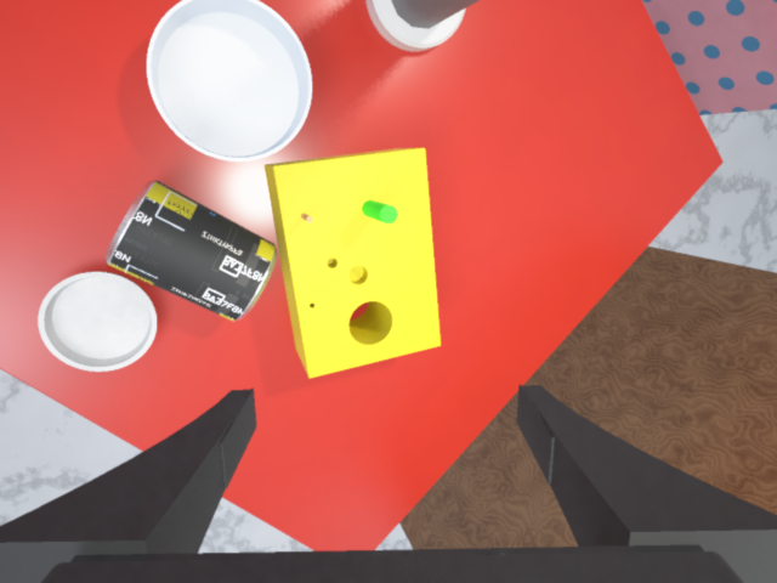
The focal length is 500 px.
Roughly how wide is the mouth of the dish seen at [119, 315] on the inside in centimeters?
7.8 centimeters
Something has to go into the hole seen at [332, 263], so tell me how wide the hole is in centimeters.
0.9 centimeters
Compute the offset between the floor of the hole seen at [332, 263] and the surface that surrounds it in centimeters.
1.7 centimeters
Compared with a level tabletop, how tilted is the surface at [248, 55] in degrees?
0°
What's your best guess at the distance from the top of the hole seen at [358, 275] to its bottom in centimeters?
1.4 centimeters
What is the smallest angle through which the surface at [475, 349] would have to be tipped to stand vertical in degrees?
90°
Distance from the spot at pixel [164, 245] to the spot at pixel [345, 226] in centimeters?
13.6 centimeters
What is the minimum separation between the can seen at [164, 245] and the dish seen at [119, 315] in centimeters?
1.6 centimeters
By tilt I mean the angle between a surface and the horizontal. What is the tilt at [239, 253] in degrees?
34°
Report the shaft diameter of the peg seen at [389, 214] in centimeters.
1.4 centimeters
